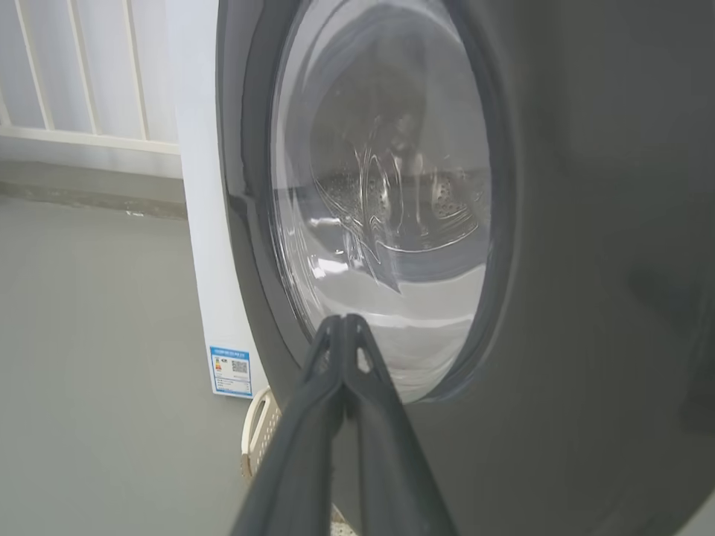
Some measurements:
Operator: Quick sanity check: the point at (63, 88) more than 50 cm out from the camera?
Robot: Yes
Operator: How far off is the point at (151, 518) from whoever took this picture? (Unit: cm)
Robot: 49.1
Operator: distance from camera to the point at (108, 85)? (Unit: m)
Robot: 1.119
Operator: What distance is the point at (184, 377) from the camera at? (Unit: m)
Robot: 0.702
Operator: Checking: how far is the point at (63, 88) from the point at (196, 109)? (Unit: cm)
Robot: 108.7
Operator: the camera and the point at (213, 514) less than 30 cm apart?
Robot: No
